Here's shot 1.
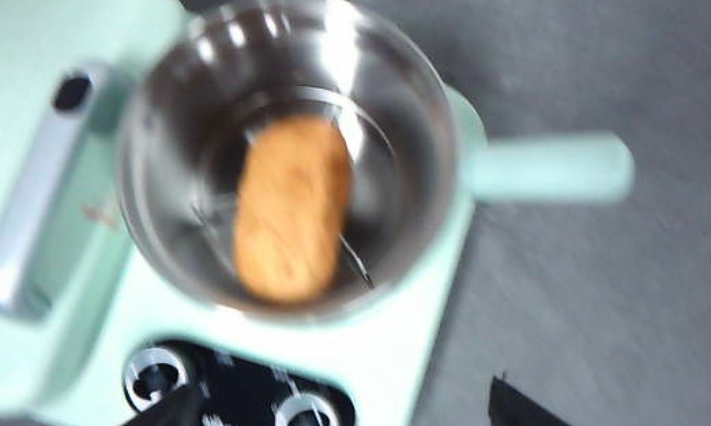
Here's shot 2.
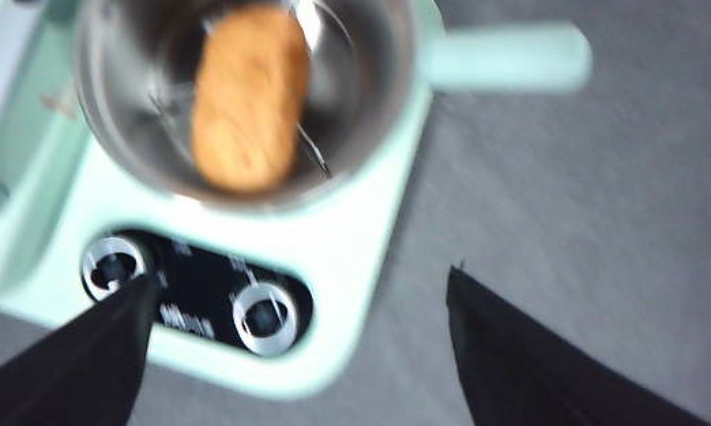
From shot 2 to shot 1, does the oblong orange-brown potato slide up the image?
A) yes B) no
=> B
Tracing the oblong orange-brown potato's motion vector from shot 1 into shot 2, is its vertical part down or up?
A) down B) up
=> B
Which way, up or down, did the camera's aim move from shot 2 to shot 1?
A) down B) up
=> B
